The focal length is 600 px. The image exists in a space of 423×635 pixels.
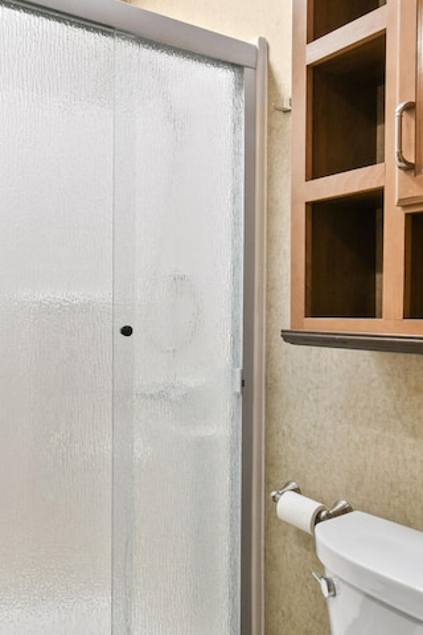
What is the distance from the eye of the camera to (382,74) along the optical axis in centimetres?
138

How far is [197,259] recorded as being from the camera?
5.19 feet

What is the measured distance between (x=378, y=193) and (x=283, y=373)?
23.7 inches

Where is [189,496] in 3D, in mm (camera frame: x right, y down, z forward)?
(-62, 471, 1564)

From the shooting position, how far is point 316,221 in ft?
4.34

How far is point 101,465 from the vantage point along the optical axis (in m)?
1.40

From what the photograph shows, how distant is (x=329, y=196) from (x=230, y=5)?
0.91 m

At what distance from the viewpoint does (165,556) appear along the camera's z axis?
151 centimetres

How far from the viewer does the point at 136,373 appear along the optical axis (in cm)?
147

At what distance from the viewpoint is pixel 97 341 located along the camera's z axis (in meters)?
1.40

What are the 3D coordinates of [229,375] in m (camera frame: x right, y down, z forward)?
(0.04, 0.16, 1.66)

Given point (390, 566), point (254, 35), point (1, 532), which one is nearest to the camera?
point (390, 566)

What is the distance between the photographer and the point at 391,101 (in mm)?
1116

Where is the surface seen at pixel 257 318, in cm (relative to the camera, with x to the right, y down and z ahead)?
(12, 0, 169)

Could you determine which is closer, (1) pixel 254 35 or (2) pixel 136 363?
(2) pixel 136 363

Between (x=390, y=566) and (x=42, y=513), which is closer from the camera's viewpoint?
(x=390, y=566)

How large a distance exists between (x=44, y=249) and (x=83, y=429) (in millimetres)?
425

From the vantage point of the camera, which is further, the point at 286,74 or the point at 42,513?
the point at 286,74

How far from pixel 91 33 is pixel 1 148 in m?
0.37

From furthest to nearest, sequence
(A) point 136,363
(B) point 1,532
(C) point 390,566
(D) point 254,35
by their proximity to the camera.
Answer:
(D) point 254,35, (A) point 136,363, (B) point 1,532, (C) point 390,566

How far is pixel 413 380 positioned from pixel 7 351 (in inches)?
34.2

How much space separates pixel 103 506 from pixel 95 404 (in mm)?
247

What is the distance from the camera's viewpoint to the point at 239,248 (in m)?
1.67
